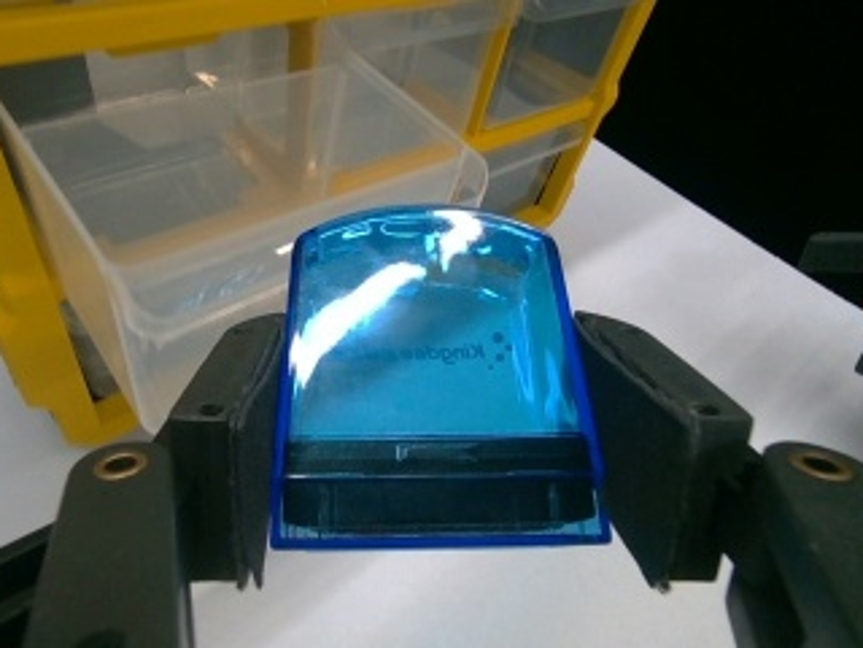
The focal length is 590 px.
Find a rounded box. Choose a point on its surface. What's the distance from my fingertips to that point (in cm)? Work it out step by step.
Where the fingertips would meet: pixel (417, 363), depth ≈ 11.4 cm
Rounded box: pixel (432, 365), depth ≈ 9.1 cm
Forward = object depth − fingertip depth = 9.1 − 11.4 = -2.3 cm
Right of the fingertips ≈ 0.1 cm
Down from the fingertips ≈ -0.1 cm
Total distance = √(forward² + right² + down²) = √((-2.3)² + 0.1² + (-0.1)²) = 2.3 cm
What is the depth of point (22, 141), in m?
0.155
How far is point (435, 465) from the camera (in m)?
0.085
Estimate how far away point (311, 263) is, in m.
0.090
